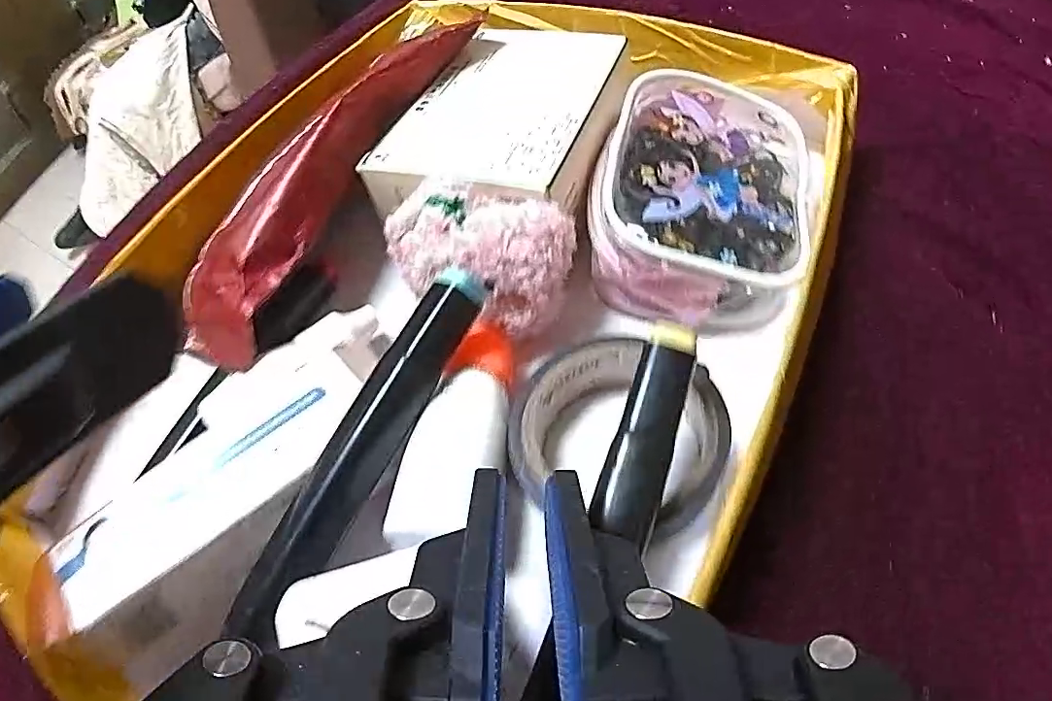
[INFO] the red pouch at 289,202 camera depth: 18.3 centimeters
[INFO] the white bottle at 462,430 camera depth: 14.9 centimeters
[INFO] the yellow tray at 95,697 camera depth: 10.9 centimeters
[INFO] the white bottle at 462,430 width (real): 2.5 centimeters
